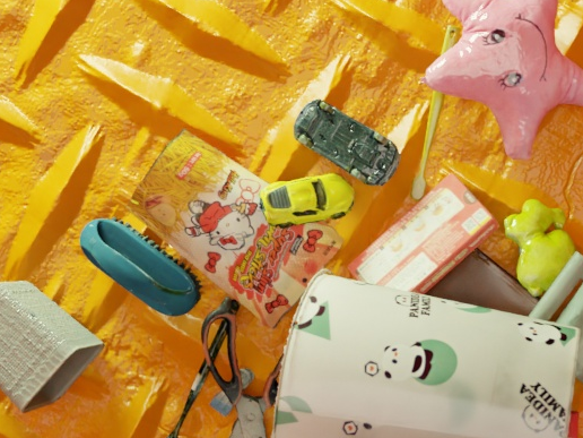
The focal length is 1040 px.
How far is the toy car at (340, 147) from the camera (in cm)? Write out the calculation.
Endpoints: (298, 114), (394, 172)
Actual span ≈ 11.9 cm
Span in the image = √((394 - 298)² + (172 - 114)²) = 112 px
Depth = focal length × actual span / span in the image = 1040 × 11.9 / 112 = 110.5 cm
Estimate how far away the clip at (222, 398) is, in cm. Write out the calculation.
Endpoints: (251, 369), (216, 411)
Actual span ≈ 5.9 cm
Span in the image = √((251 - 216)² + (411 - 369)²) = 55 px
Depth = focal length × actual span / span in the image = 1040 × 5.9 / 55 = 111.6 cm
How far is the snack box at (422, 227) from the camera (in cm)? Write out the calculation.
Endpoints: (357, 279), (462, 182)
Actual span ≈ 15.1 cm
Span in the image = √((462 - 357)² + (279 - 182)²) = 143 px
Depth = focal length × actual span / span in the image = 1040 × 15.1 / 143 = 109.8 cm
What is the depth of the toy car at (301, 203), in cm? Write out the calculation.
Endpoints: (262, 207), (354, 192)
Actual span ≈ 9.8 cm
Span in the image = √((354 - 262)² + (207 - 192)²) = 93 px
Depth = focal length × actual span / span in the image = 1040 × 9.8 / 93 = 109.6 cm
